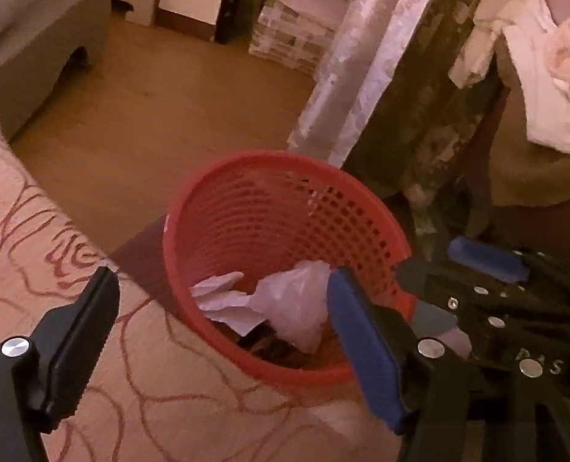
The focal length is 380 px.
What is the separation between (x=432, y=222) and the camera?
112.7 cm

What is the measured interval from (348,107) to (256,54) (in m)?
0.88

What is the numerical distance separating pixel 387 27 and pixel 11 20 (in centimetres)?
97.2

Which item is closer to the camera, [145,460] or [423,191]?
[145,460]

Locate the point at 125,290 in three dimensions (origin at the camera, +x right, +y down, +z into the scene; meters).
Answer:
(-0.078, 0.031, 0.173)

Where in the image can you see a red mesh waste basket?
(221,196)

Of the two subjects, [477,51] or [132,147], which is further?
[132,147]

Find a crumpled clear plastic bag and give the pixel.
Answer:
[298, 306]

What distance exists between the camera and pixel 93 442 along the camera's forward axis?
0.415 feet

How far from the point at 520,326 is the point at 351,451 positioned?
0.10 m

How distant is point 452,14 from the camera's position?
2.189 ft

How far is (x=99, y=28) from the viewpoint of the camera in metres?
1.04

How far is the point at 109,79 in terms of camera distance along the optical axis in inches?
44.47

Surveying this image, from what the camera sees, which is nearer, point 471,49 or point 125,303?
point 125,303

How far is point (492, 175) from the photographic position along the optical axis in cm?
66.4

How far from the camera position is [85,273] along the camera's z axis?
0.549ft

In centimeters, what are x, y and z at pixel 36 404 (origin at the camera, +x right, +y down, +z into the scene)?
(-4.6, 3.6, 5.6)

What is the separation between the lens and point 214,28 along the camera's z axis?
1.43 metres

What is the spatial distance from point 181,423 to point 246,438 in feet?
0.10
